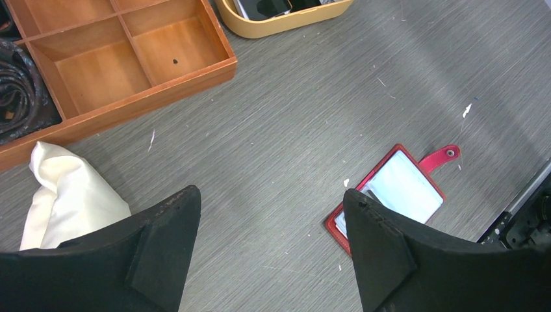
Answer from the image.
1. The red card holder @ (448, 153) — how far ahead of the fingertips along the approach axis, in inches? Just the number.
6.5
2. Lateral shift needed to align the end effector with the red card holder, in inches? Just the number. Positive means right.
9.3
